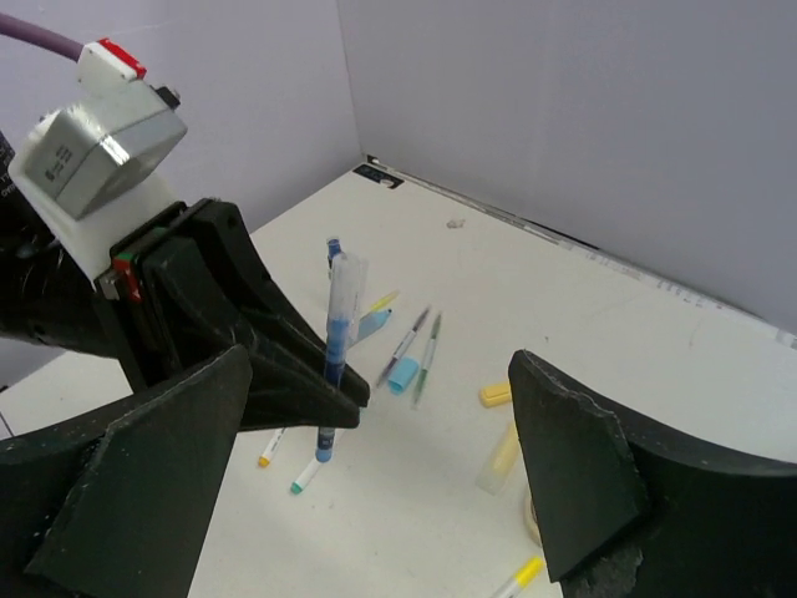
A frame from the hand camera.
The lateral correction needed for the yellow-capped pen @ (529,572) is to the right.
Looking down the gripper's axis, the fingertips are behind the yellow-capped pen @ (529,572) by 0.010 metres.
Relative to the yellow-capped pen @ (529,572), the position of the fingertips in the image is higher.
